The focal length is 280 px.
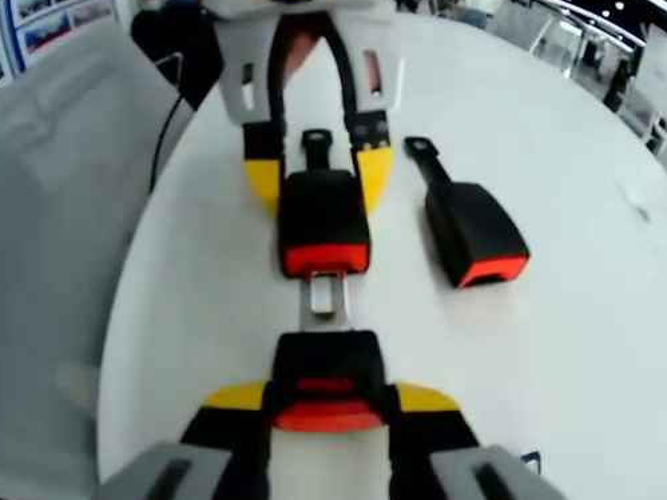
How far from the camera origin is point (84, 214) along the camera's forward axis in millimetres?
157

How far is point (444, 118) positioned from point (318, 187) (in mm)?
218

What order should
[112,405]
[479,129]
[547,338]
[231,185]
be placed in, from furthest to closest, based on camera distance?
[479,129]
[231,185]
[547,338]
[112,405]

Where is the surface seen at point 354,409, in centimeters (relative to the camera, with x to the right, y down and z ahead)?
(1.0, 6.6, 10.4)

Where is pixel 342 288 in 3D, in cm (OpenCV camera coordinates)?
(0.5, 2.0, 15.1)

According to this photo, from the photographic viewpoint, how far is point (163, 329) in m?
0.141

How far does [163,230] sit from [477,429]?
0.243 metres

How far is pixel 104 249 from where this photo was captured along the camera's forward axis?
173mm

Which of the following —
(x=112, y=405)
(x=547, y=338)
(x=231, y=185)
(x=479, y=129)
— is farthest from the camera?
(x=479, y=129)

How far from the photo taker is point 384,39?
0.112m

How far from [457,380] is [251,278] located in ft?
0.428

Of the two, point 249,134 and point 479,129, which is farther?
point 479,129

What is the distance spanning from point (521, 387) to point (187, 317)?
7.88 inches

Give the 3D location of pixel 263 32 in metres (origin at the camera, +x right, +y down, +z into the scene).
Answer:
(-0.032, -0.108, 0.106)

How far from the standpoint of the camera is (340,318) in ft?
0.469

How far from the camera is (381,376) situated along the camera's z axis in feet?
0.379

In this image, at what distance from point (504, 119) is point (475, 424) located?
0.367 m

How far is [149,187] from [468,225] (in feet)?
0.900

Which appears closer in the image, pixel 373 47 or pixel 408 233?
pixel 373 47

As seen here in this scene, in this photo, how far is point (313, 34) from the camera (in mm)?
128

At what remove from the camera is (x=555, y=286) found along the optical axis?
16.0 cm

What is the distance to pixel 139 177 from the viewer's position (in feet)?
0.726

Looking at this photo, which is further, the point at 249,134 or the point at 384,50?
the point at 249,134
